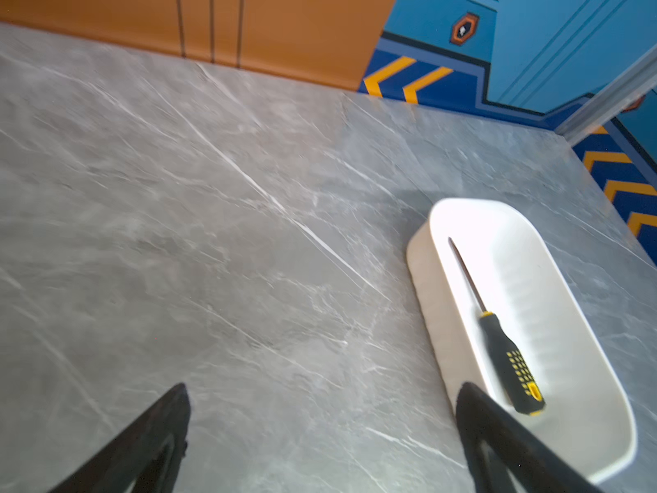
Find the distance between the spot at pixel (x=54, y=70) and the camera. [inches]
Approximately 11.5 inches
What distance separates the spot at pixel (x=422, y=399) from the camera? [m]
Approximately 0.259 metres
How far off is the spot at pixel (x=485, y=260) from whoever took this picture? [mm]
Approximately 370 millimetres
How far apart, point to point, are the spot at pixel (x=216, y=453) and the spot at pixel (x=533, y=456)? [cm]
Approximately 20.3 centimetres
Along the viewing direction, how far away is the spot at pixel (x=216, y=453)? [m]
Approximately 0.196 metres
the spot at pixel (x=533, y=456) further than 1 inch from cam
Yes
